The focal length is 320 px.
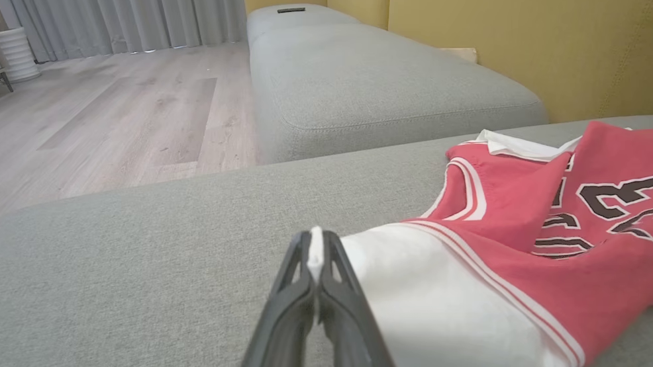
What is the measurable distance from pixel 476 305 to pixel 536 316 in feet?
0.102

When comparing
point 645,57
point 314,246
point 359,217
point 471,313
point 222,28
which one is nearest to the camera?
point 314,246

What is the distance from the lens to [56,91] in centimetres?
210.6

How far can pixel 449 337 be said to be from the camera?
119mm

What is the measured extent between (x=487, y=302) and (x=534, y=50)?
0.801 metres

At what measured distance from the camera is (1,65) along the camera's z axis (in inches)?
82.44

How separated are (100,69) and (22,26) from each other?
1.121 meters

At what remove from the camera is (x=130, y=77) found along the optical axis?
234.9 cm

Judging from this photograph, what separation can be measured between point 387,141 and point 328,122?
0.109m

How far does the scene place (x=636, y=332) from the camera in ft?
0.577

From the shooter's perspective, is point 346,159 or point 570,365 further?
point 346,159

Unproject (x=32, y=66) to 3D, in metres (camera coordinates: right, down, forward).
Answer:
(-2.323, -0.937, 2.476)

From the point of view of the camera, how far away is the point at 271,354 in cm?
6.1

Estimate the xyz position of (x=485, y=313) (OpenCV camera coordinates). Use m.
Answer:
(0.065, 0.053, 0.129)

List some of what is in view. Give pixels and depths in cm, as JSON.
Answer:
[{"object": "red jersey", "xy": [620, 252], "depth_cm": 16.8}, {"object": "sleeve", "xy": [447, 331], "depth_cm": 12.0}]

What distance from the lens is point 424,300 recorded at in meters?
0.127

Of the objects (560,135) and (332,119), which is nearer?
(560,135)

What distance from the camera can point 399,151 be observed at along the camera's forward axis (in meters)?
0.404
